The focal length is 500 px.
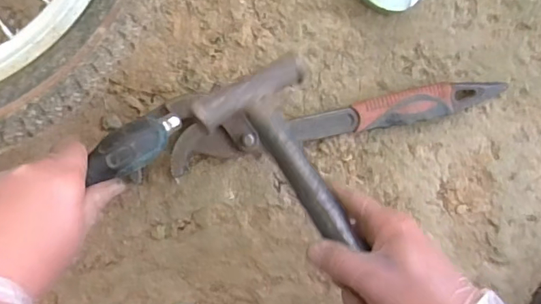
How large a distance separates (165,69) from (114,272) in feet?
0.628

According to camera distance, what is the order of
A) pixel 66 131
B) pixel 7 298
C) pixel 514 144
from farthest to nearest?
1. pixel 514 144
2. pixel 66 131
3. pixel 7 298

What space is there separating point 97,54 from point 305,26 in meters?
0.220

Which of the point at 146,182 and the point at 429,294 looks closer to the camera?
the point at 429,294

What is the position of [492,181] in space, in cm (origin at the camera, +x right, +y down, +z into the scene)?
(22.6, 2.9, 51.0)

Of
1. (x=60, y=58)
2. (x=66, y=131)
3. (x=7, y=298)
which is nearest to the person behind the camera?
(x=7, y=298)

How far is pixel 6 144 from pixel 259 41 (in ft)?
0.792

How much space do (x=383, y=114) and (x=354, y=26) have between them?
8.9cm

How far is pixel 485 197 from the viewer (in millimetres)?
513

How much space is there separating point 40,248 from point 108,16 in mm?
146

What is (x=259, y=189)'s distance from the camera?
47.5 cm

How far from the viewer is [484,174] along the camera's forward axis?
0.509 metres

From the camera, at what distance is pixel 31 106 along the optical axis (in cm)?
30.3

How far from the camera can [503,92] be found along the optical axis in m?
0.496

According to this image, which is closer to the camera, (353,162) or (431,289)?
(431,289)

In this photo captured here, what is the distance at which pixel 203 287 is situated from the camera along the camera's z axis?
0.477 metres

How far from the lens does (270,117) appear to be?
392 millimetres

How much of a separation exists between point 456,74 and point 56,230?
387 millimetres

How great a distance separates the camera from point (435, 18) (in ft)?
1.588

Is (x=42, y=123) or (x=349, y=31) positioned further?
(x=349, y=31)

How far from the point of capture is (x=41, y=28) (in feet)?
0.994

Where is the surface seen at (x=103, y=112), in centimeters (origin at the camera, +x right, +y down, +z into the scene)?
(-15.3, -3.7, 45.2)

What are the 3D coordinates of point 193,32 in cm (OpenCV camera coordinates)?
(-7.2, -11.3, 45.8)
